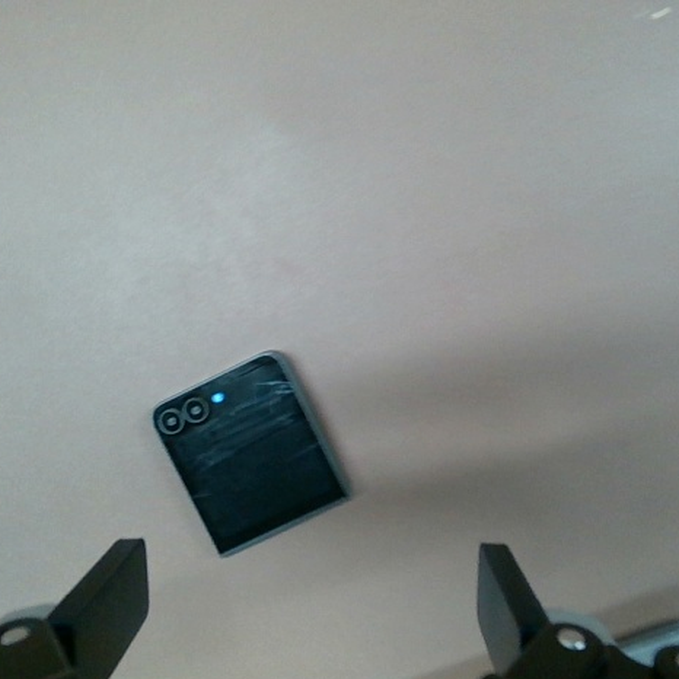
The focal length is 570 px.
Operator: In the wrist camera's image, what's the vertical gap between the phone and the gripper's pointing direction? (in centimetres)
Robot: 0.2 cm up
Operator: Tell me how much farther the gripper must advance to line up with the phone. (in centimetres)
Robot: roughly 12.6 cm
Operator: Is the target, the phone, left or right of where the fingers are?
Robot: left
